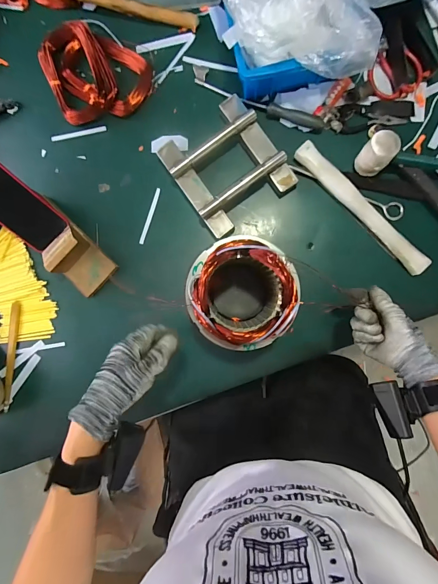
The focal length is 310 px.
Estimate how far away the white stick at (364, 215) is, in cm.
54.5
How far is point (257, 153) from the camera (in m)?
0.54
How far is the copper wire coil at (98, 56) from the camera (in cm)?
58.7
